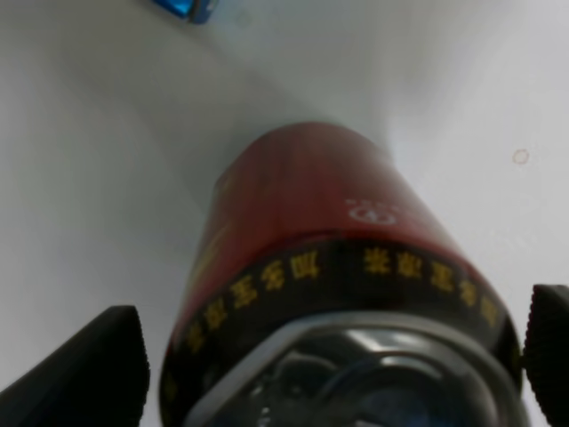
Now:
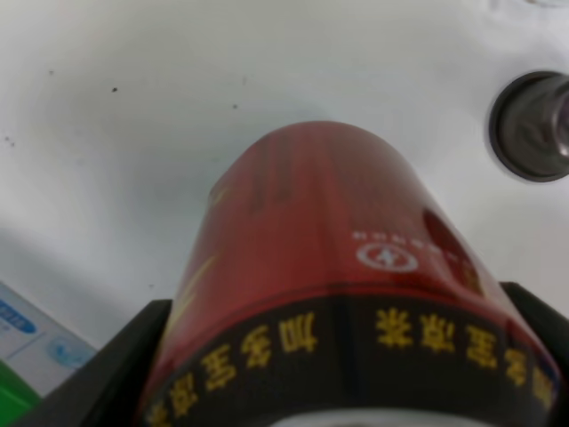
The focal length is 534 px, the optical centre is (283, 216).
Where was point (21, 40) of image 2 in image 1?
out of view
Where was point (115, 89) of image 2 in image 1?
out of view
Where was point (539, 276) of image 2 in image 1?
out of view
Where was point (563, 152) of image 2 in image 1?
out of view
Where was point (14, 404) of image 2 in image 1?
out of view
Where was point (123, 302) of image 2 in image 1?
out of view
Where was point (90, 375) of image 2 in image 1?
on the gripper
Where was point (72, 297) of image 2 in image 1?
out of view
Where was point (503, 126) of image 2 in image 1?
out of view
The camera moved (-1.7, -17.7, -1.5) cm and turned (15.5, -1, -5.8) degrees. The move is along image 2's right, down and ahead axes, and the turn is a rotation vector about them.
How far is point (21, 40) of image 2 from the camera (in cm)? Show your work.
Match in image 1: out of view, so can't triangulate
Depth ≈ 16.7 cm
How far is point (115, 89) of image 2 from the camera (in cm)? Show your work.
Match in image 1: out of view, so can't triangulate
Depth ≈ 17.1 cm
